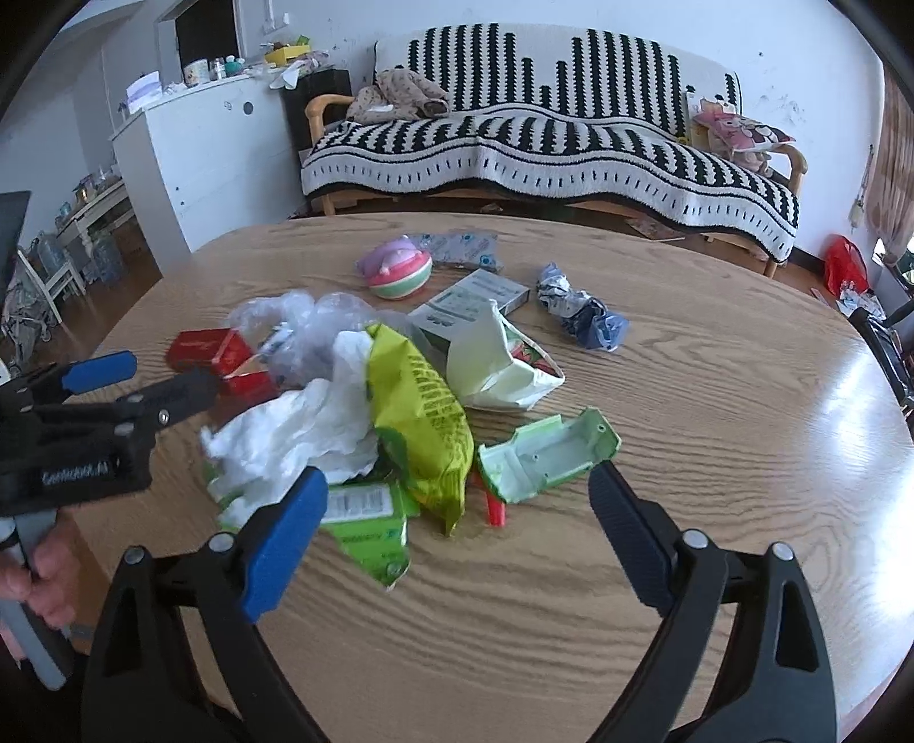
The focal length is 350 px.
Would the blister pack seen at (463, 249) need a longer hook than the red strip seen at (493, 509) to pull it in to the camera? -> Yes.
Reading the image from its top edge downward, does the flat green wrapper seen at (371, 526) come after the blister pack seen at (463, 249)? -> Yes.
